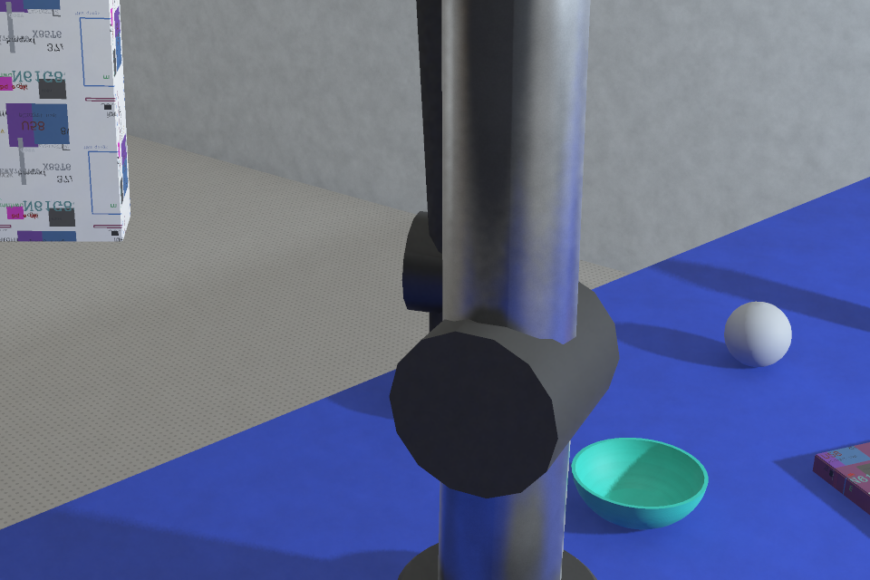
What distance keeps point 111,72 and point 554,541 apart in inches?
17.88

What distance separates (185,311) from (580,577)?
273.3 cm

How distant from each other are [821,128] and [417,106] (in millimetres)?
1368

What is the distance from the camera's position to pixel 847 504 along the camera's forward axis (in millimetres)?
1001

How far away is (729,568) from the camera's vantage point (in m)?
0.92

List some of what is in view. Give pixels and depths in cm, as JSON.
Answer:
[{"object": "bowl", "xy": [639, 481], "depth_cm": 101.3}]

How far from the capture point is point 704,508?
3.253 ft

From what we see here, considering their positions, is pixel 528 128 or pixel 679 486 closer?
pixel 528 128

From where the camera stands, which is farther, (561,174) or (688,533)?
(688,533)

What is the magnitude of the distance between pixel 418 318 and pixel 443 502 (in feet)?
8.68

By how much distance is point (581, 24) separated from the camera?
66.7cm

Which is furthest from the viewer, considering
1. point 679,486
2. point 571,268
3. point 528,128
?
point 679,486

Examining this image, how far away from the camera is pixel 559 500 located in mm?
781

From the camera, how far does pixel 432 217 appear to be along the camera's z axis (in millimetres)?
1048

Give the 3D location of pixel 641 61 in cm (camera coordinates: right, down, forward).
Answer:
(58.7, -65.2, 352.8)

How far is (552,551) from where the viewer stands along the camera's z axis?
79.1 centimetres

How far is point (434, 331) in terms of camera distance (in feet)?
2.39

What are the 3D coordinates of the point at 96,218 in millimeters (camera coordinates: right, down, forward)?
(-255, -54, 933)
